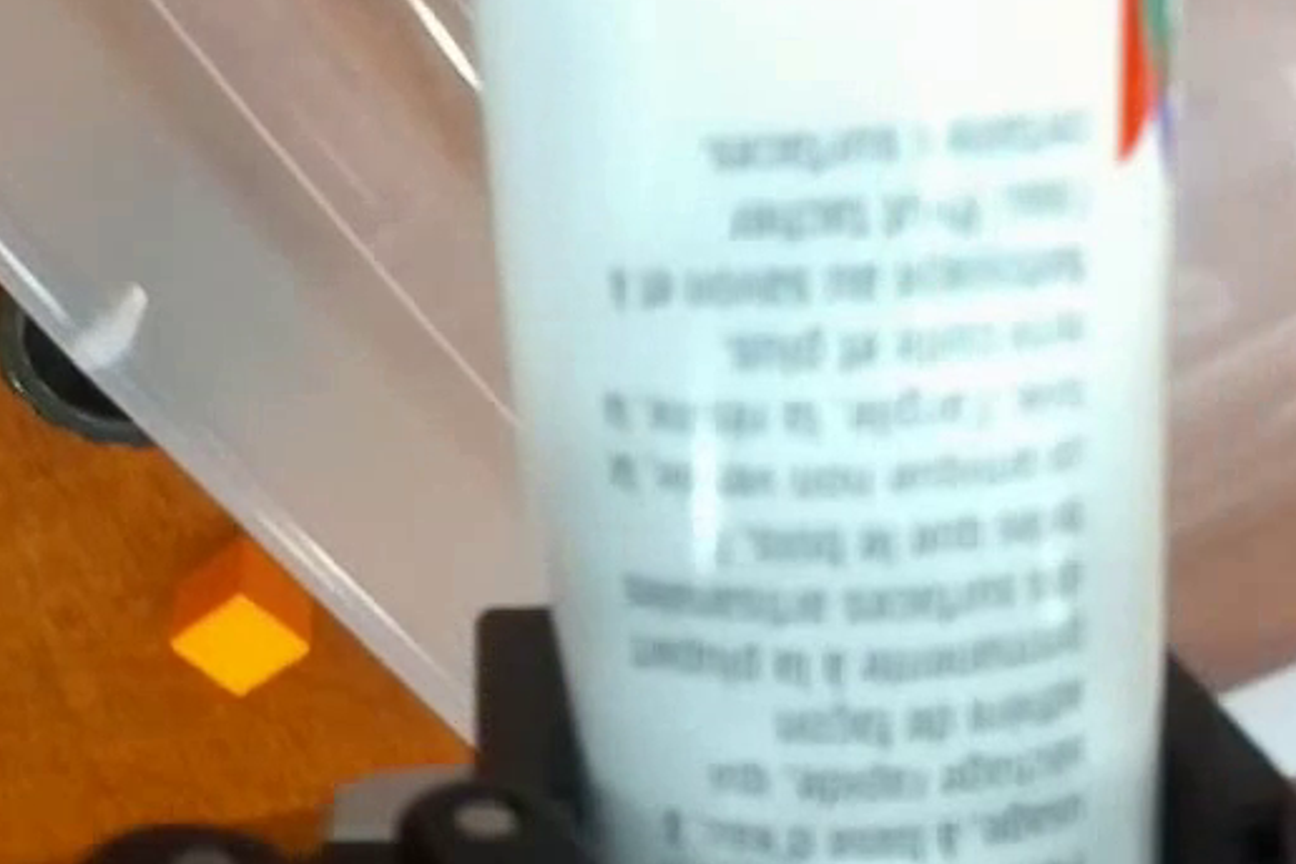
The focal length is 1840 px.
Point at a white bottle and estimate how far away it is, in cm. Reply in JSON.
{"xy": [832, 352], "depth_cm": 12.3}
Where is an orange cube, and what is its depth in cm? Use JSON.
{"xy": [242, 616], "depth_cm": 49.6}
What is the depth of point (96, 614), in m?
0.517
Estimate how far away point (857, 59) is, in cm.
11.8
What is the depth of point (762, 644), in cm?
12.9
